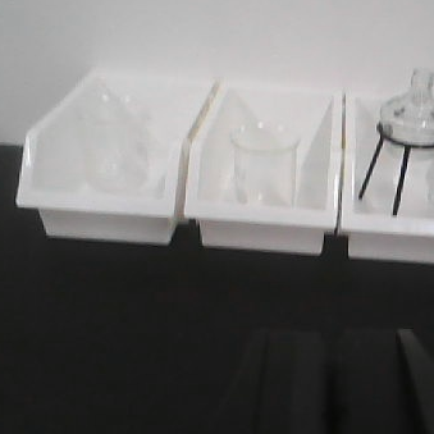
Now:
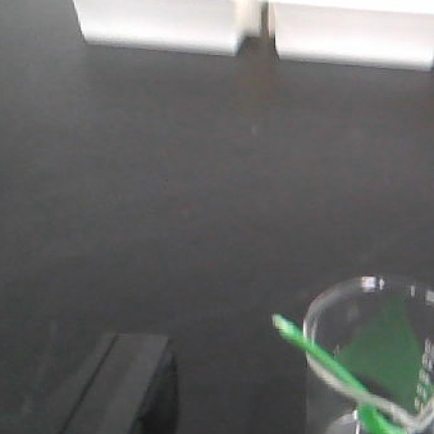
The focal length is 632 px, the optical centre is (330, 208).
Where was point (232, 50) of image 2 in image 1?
[167, 243]
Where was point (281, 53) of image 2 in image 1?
[205, 245]
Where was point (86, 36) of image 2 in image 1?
[49, 234]
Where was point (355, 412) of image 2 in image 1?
out of view
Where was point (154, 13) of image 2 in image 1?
[104, 222]
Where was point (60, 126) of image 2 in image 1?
[34, 340]
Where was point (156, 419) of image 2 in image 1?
on the gripper
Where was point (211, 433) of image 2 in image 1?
out of view
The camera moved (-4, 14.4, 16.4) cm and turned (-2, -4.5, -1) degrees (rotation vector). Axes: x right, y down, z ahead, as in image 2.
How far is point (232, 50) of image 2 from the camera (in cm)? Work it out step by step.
Match in image 1: (167, 243)
Lens distortion: small
Without the rotation = (167, 243) rotated by (2, 4.5, 1) degrees = (219, 218)
Parallax in y = 218 - 50 = 168 px
Pixels from centre = 218 - 208 = 10 px
Depth = (focal length * move down - pixels from centre * move ahead) / parallax = (632 * 14.4 - 10 * 16.4) / 168 = (9100.8 - 164) / 168 = 8936.8 / 168 = 53.2 cm
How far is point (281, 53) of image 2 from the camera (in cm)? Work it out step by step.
Match in image 1: (205, 245)
Lens distortion: small
Without the rotation = (205, 245) rotated by (2, 4.5, 1) degrees = (256, 221)
Parallax in y = 221 - 53 = 168 px
Pixels from centre = 221 - 208 = 13 px
Depth = (focal length * move down - pixels from centre * move ahead) / parallax = (632 * 14.4 - 13 * 16.4) / 168 = (9100.8 - 213.2) / 168 = 8887.6 / 168 = 52.9 cm
